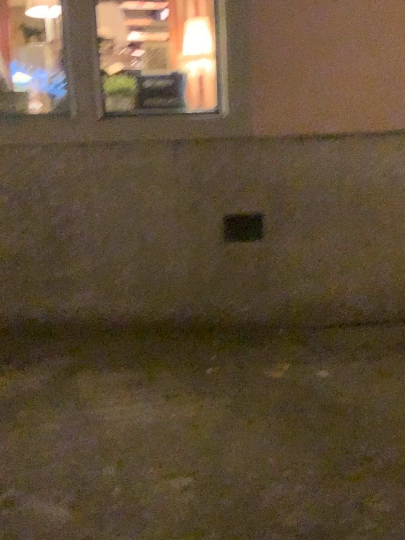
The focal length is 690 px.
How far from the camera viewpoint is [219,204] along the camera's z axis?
499cm

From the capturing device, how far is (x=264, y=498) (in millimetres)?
2658

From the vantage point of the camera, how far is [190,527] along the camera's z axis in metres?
2.47

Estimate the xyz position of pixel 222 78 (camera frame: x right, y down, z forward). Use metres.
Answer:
(0.14, -1.36, 4.96)

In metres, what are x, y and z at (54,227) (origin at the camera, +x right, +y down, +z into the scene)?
(-1.02, -0.29, 4.78)

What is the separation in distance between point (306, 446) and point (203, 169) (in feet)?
7.95

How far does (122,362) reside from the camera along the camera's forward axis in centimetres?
432

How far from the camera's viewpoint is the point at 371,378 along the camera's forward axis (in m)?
4.08

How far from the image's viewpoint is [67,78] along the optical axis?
4.78m

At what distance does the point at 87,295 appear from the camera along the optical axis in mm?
4876

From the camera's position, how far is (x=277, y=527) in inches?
97.1

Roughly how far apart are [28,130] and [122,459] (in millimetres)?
2636

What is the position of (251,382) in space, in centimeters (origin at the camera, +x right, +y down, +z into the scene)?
(29, 66, 400)

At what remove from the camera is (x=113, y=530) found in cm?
244

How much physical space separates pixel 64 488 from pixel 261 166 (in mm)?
2986

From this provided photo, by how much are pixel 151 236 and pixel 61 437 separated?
2.02m
